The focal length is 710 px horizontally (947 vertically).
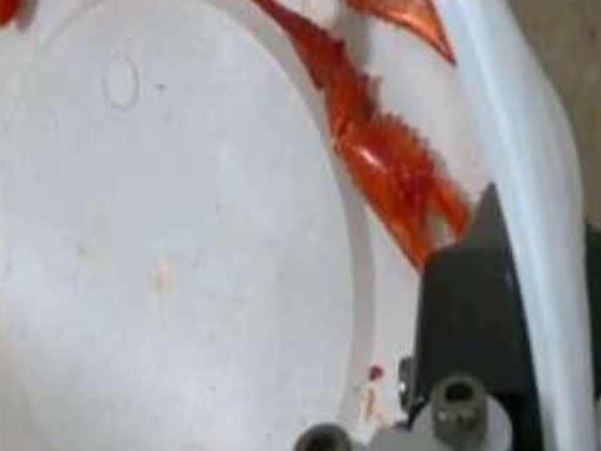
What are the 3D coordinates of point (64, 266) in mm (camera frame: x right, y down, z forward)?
(-62, 8, 213)

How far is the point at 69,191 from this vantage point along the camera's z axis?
8.22 inches

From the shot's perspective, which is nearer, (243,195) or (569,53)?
(243,195)

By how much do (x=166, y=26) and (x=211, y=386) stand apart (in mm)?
69

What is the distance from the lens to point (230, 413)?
7.51 inches

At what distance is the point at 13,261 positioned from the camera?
8.66 inches

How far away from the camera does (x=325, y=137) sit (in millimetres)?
168

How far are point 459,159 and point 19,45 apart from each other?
125 millimetres

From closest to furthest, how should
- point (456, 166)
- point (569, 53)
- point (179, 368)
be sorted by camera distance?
point (456, 166) → point (179, 368) → point (569, 53)

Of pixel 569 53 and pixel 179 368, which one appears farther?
pixel 569 53

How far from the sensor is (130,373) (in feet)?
0.68

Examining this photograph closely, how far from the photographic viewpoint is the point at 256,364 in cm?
18.6

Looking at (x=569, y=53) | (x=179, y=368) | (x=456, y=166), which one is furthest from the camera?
(x=569, y=53)

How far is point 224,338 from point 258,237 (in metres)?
0.02

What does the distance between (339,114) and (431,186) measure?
0.078ft

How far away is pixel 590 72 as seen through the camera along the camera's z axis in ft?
2.20

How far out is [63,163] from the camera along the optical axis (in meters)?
0.21

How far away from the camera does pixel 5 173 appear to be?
0.22 meters

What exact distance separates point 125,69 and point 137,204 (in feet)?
0.09

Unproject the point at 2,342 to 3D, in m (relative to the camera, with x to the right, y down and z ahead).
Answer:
(-0.081, 0.024, 0.222)

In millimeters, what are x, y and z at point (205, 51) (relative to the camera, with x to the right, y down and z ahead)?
(-22, -32, 183)

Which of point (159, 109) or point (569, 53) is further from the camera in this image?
point (569, 53)

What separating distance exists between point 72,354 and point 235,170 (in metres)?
0.07
